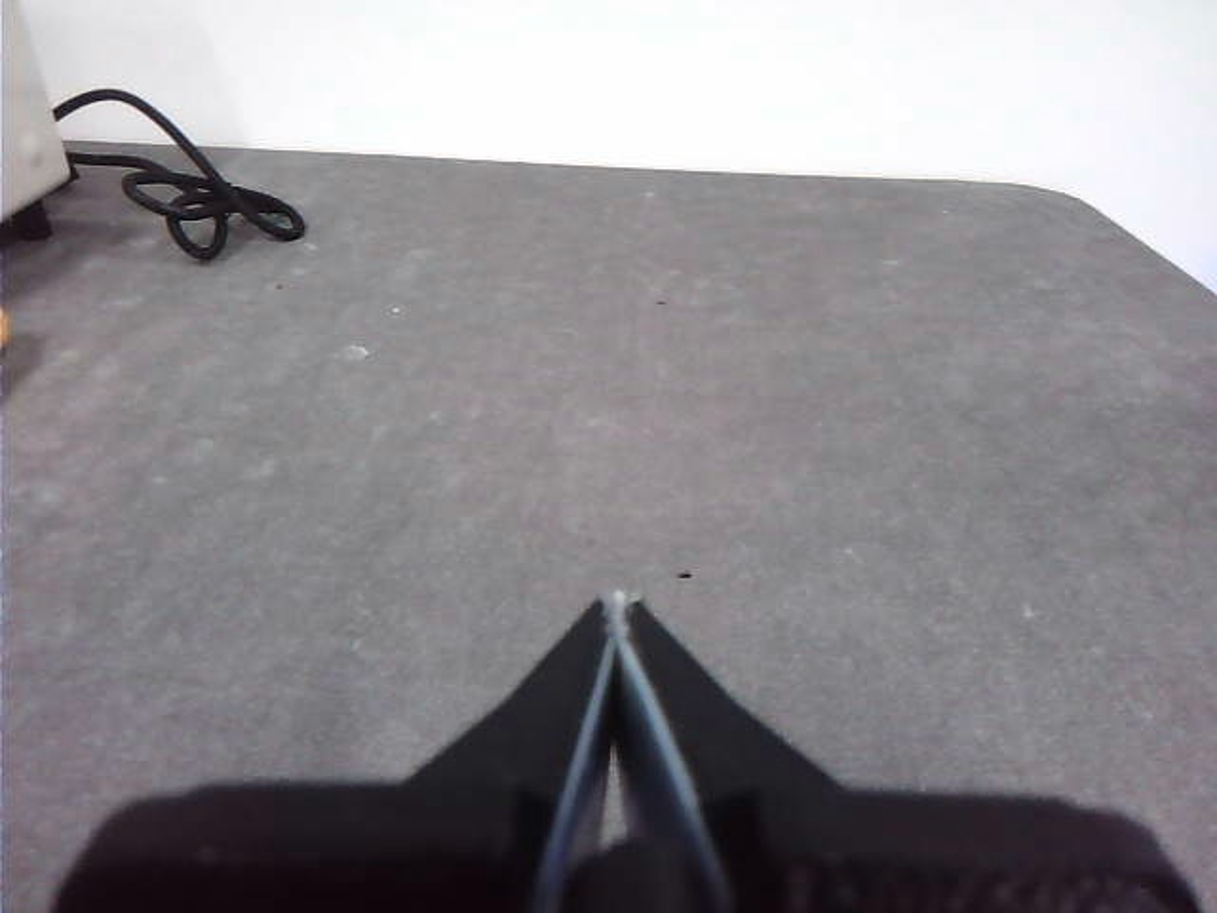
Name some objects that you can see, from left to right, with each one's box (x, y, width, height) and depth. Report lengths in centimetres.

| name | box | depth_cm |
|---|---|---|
| white appliance | [0, 0, 70, 221] | 50.6 |
| black power cord | [53, 89, 253, 172] | 53.3 |

